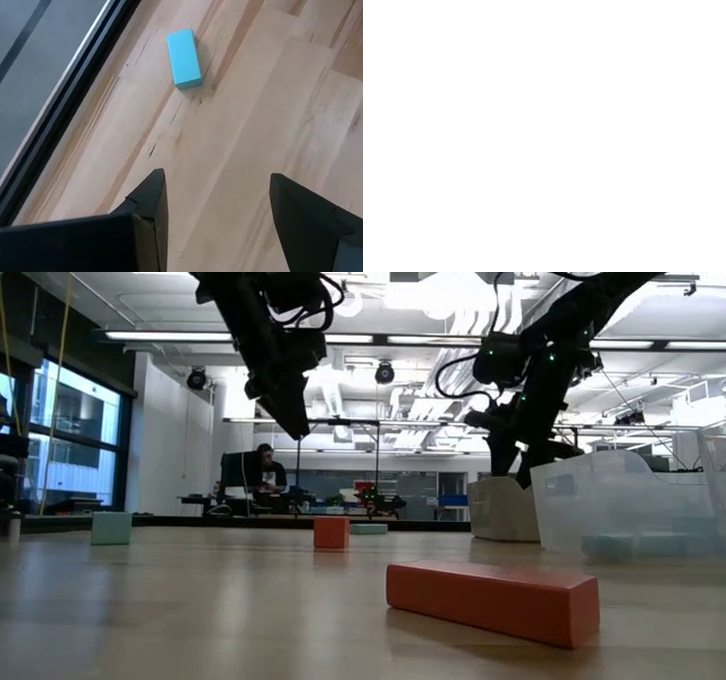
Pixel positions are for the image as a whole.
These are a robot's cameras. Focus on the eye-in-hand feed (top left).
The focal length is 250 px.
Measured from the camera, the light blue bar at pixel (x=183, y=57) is 26.4cm away.
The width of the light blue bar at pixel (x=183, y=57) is 2.9cm.
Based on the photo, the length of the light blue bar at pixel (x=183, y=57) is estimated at 6.4cm.
